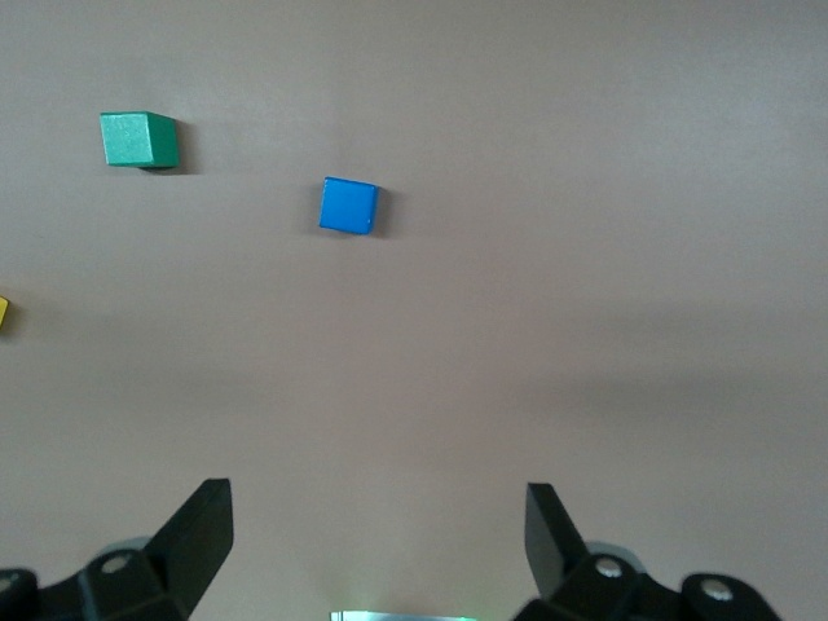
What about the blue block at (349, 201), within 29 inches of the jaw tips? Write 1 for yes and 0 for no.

1

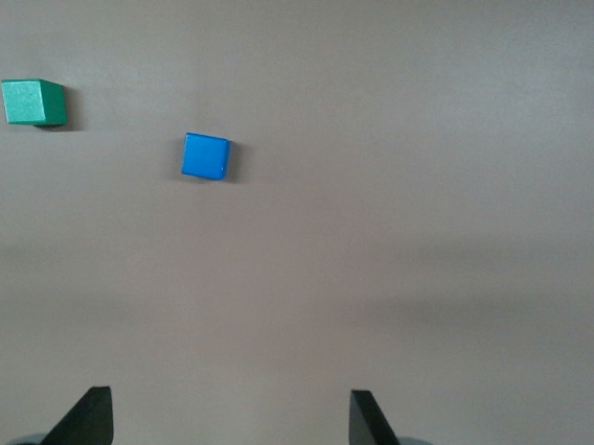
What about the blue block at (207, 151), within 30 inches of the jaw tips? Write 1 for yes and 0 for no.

1

